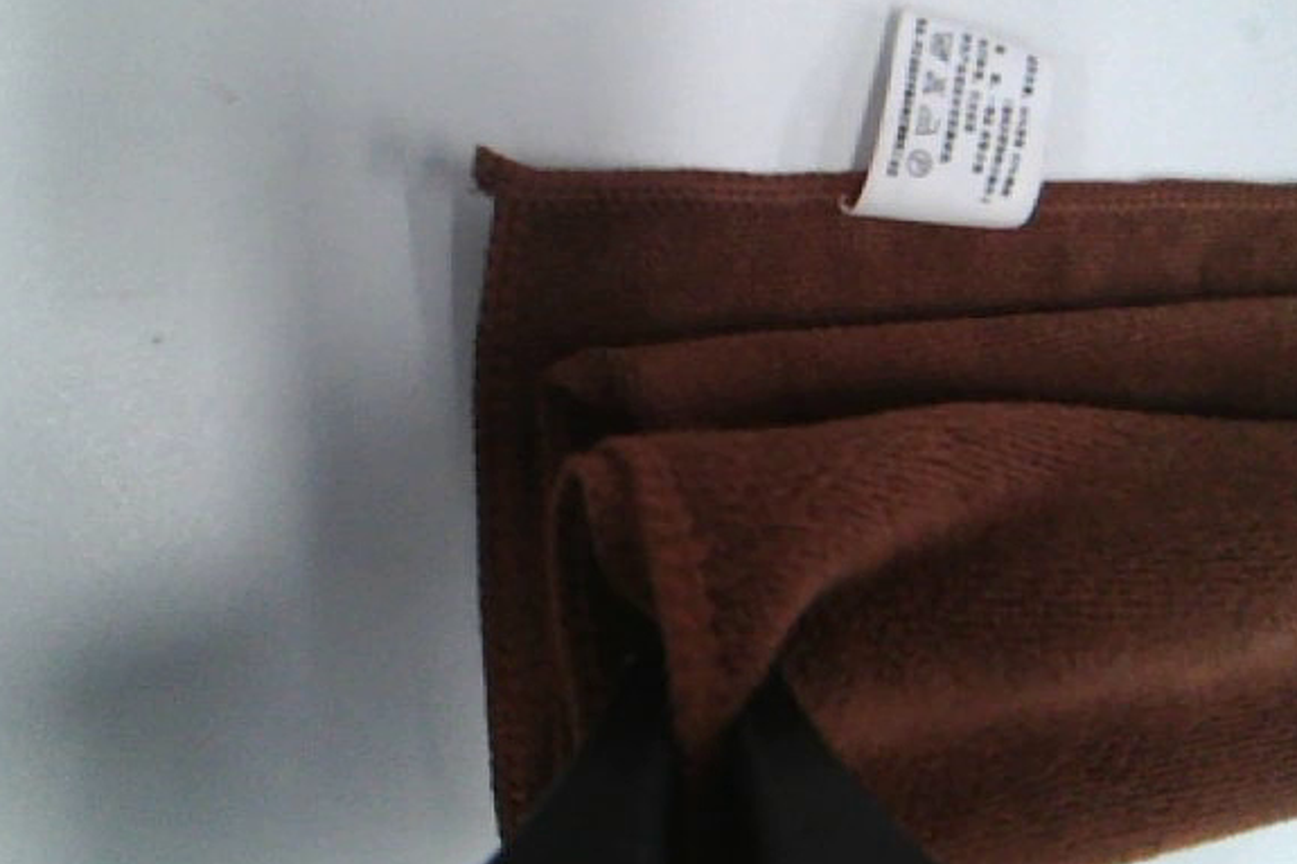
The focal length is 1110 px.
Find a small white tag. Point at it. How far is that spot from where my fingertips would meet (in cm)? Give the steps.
Where the fingertips would meet: at (692, 730), depth ~ 12.1 cm
Small white tag: at (971, 93), depth ~ 17.0 cm
Forward = object depth - fingertip depth = 17.0 - 12.1 = 4.9 cm
Right of the fingertips ~ 4.2 cm
Down from the fingertips ~ -8.4 cm
Straight-line distance = sqrt(forward**2 + right**2 + down**2) = sqrt(4.9**2 + 4.2**2 + (-8.4)**2) = 10.6 cm
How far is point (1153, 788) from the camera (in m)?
0.150
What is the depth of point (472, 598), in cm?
15.7
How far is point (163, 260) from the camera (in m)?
0.140
